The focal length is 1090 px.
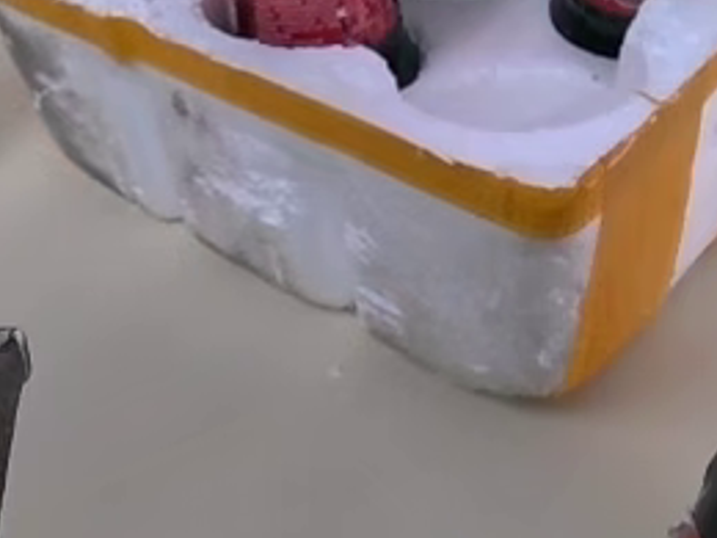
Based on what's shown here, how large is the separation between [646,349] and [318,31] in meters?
0.15

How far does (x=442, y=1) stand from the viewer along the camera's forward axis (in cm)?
36.4

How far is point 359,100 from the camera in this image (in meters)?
0.28

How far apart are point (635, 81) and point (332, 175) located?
8.4cm

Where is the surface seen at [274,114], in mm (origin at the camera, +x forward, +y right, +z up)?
(301, -23, 43)

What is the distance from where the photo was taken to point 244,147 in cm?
32.3

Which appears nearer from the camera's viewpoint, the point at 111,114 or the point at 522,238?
the point at 522,238

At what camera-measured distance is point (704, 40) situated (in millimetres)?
283

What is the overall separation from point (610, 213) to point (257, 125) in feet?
0.33

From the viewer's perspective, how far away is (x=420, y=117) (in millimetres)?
276

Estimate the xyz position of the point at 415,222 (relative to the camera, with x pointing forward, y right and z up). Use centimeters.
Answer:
(29.2, 1.4, 1.2)

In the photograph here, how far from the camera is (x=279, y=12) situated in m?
0.31

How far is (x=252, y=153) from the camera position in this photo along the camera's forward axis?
0.32 meters

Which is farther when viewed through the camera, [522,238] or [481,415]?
[481,415]

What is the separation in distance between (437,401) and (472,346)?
1.55 inches

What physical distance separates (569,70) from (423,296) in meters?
0.08

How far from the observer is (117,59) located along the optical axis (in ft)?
1.11

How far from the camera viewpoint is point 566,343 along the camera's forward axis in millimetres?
305

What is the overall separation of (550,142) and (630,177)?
0.078 feet

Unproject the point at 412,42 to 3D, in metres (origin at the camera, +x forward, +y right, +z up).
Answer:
(0.351, 0.016, 0.072)
